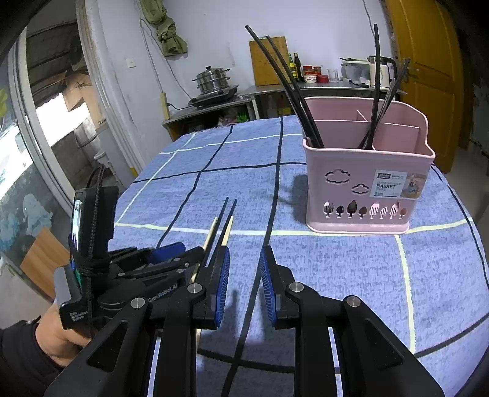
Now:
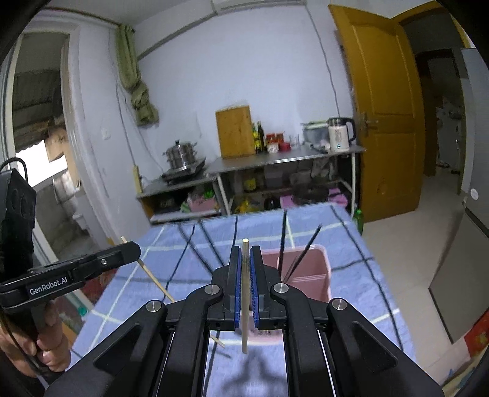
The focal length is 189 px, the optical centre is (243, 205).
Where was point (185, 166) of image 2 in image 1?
[217, 90]
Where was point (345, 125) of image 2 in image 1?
[386, 65]
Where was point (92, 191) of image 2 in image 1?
[115, 119]
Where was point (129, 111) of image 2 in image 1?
[155, 44]
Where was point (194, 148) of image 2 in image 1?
[227, 74]
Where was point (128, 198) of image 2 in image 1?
[154, 124]
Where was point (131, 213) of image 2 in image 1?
[157, 140]
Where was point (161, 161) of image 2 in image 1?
[190, 91]
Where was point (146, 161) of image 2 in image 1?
[174, 90]
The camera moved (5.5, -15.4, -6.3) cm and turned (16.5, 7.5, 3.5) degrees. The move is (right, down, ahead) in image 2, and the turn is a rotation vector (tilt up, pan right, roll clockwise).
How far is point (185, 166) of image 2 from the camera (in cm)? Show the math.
In image 1: (217, 90)
Lens distortion: too large to triangulate
Depth by eye ≈ 139.5 cm
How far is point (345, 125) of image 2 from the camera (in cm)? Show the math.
In image 1: (386, 65)
Lens distortion: too large to triangulate
Depth by eye ≈ 106.3 cm
